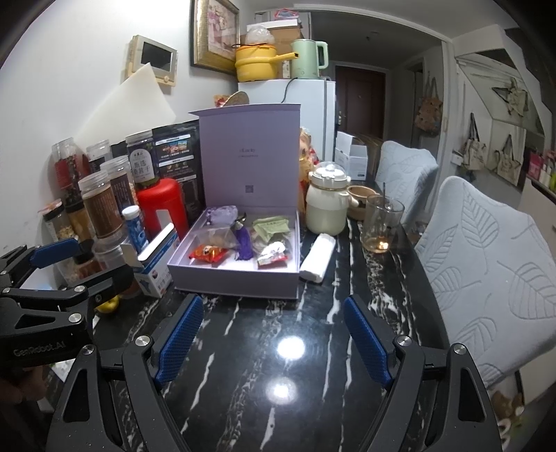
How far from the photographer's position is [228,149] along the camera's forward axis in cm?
43.6

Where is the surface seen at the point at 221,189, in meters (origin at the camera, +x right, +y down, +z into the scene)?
(-0.121, -0.112, 0.483)

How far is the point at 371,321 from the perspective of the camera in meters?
0.085

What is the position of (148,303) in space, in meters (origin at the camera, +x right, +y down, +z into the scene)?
(-0.223, 0.119, 0.323)

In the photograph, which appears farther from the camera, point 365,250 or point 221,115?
point 365,250

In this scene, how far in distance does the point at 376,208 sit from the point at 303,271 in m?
0.192

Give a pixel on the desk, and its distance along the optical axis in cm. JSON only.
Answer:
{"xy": [313, 348], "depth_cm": 26.4}

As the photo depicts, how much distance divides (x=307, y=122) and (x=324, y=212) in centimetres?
75.8

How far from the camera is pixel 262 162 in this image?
0.447 meters

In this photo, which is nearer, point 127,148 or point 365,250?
point 127,148

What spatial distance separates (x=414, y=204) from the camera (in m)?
0.526

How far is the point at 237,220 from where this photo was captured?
45.4 centimetres

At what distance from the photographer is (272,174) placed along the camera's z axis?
45.9 centimetres

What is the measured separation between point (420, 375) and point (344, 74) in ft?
13.649

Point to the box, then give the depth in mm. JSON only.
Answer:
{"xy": [236, 278], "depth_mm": 326}

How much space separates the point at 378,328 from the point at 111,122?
629 mm

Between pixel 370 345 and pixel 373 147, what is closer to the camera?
pixel 370 345

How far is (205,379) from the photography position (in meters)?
0.223

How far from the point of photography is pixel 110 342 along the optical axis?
0.795ft
